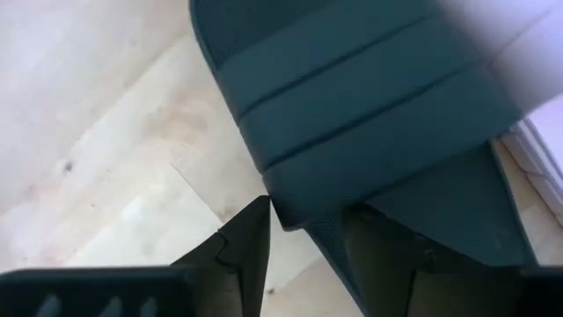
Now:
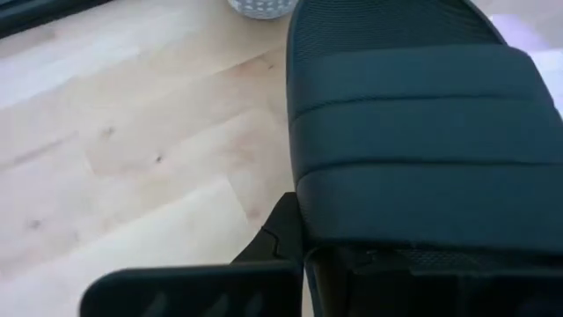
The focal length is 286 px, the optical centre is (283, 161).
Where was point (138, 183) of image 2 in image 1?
[55, 209]
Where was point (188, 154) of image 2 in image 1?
[104, 148]
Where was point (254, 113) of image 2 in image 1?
[181, 46]
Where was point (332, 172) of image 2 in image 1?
moved
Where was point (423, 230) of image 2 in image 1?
moved
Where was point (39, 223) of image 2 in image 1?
out of view
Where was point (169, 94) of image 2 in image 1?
[42, 59]
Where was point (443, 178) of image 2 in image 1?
moved
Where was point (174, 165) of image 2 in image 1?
[91, 170]
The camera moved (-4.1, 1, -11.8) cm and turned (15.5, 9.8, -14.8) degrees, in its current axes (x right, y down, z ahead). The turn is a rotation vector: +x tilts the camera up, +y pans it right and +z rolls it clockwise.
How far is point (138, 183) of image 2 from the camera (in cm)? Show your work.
Same point in image 1: (55, 209)
Lens distortion: small
Corrected for the turn = (55, 209) rotated by (-15.5, -9.8, 14.8) degrees = (-75, 225)
Shift in x = -75 - 138 = -213 px
Pixels from centre = -75 - 283 = -358 px
Depth = (focal length * move right - pixels from centre * move ahead) / shift = (286 * (-4.1) - (-358) * (-11.8)) / (-213) = (-1172.6 - 4224.4) / (-213) = -5397 / (-213) = 25.3 cm
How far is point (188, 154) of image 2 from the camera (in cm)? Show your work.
Same point in image 1: (104, 148)
Lens distortion: small
Corrected for the turn = (104, 148) rotated by (-15.5, -9.8, 14.8) degrees = (27, 170)
Shift in x = 27 - 188 = -161 px
Pixels from centre = 27 - 283 = -256 px
Depth = (focal length * move right - pixels from centre * move ahead) / shift = (286 * (-4.1) - (-256) * (-11.8)) / (-161) = (-1172.6 - 3020.8) / (-161) = -4193.4 / (-161) = 26.0 cm
